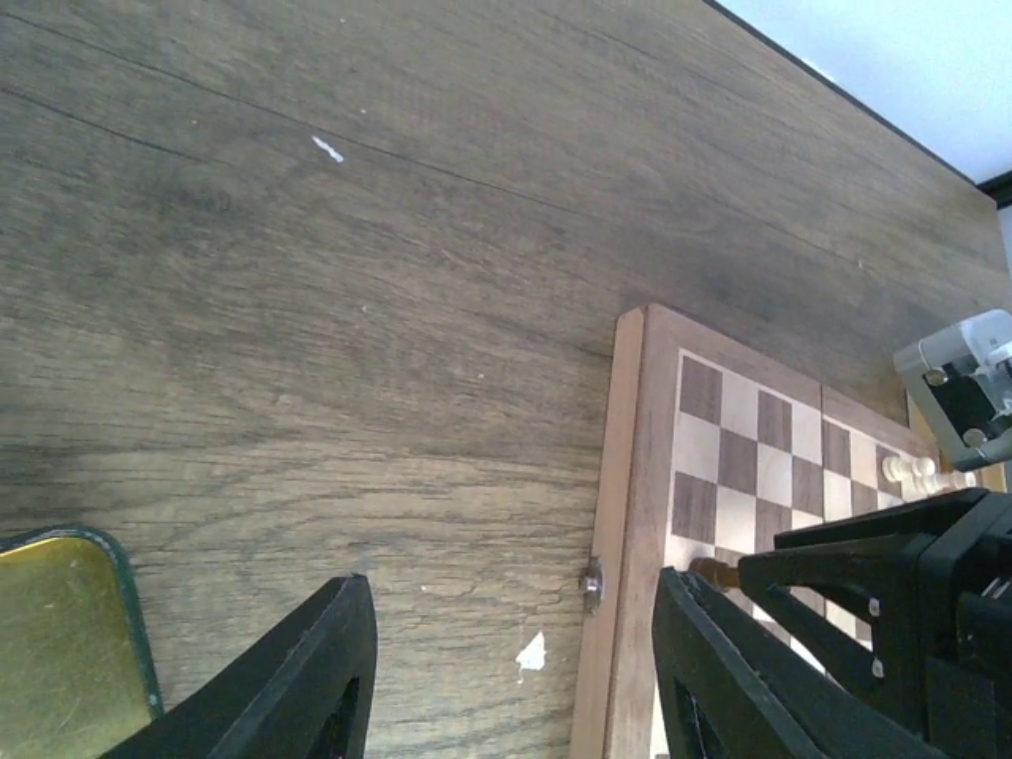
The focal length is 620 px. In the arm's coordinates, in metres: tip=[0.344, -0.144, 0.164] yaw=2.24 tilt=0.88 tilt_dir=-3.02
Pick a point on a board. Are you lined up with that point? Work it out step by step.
Board: pixel (732, 451)
Where the gripper would land if lowered vertically: (287, 586)
Gap right in the picture ≈ 0.215 m
Gap up in the picture ≈ 0.063 m
Picture right, in the arm's axes = (cos(yaw), sin(yaw)) = (cos(2.24), sin(2.24)) = (-0.620, 0.784)
Picture up, in the arm's axes = (-sin(yaw), cos(yaw)) = (-0.784, -0.620)
Move = gap right × picture right + gap up × picture up = 0.215 × (-0.620, 0.784) + 0.063 × (-0.784, -0.620) = (-0.183, 0.130) m
Goal = tip + move = (0.344, -0.144) + (-0.183, 0.130) = (0.161, -0.014) m
Length of the move = √((-0.183)² + 0.130²) = 0.224 m
Lined up (within 0.02 m)? 0.224 ≥ 0.02, so no
